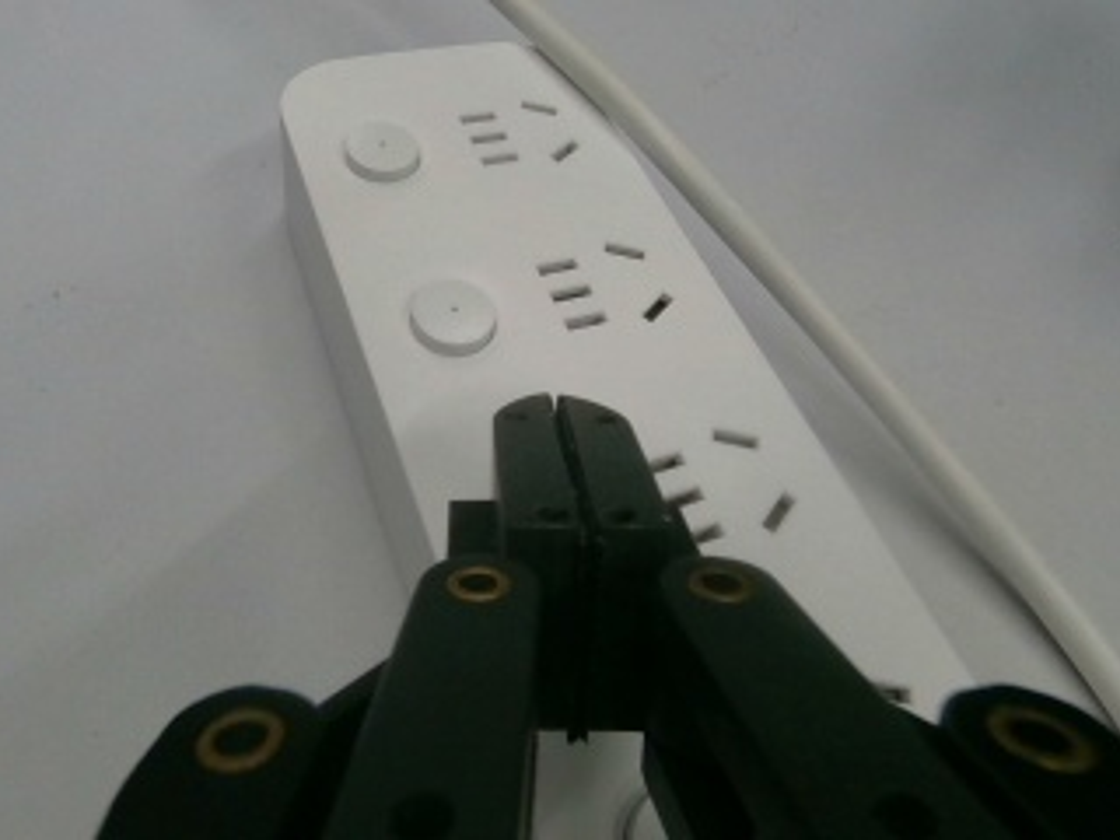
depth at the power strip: 13.5 centimeters
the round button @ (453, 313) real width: 1.4 centimeters
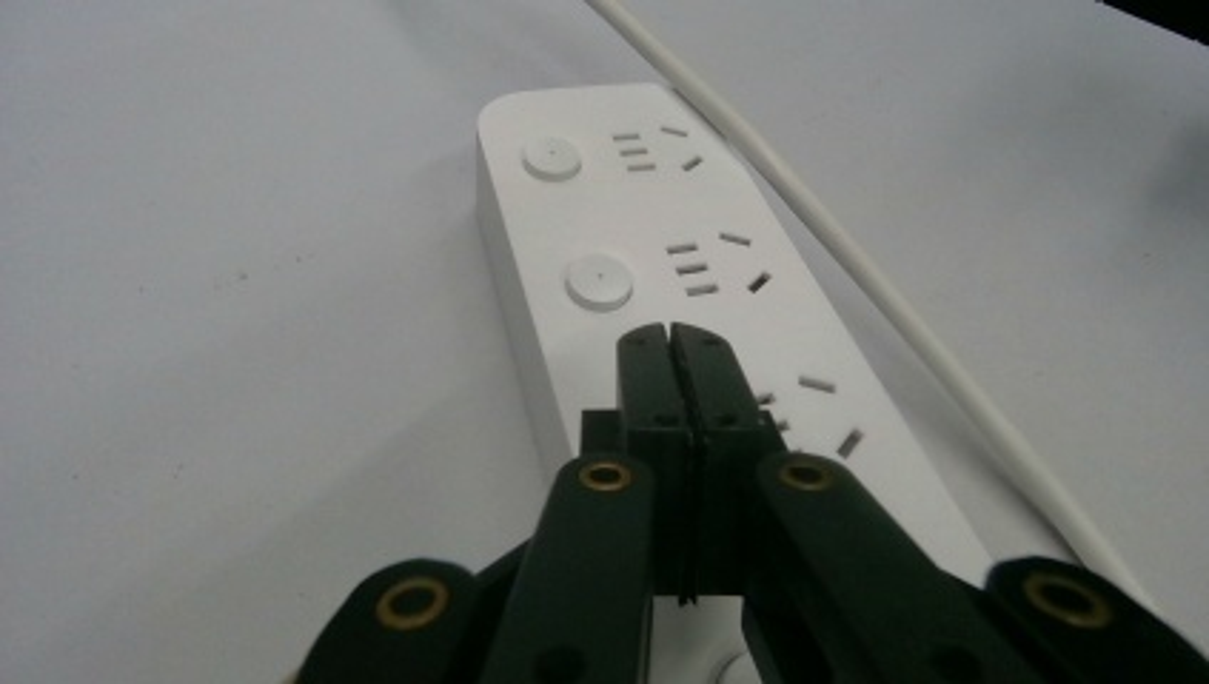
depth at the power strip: 14.6 centimeters
